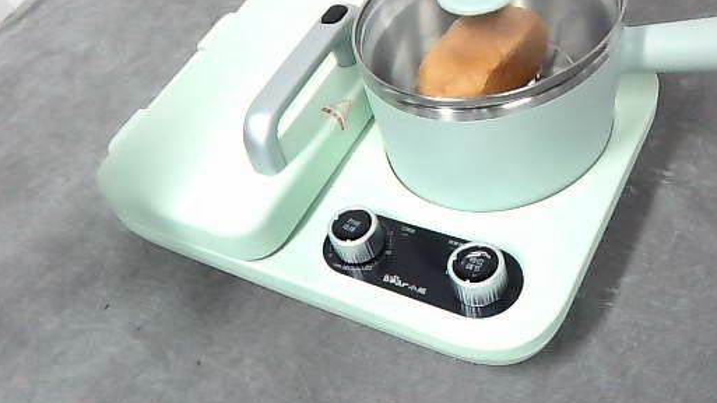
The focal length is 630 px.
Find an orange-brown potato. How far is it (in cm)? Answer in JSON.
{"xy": [489, 52], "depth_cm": 36.3}
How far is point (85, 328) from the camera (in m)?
0.51
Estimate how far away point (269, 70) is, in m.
0.48
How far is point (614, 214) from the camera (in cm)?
44.4
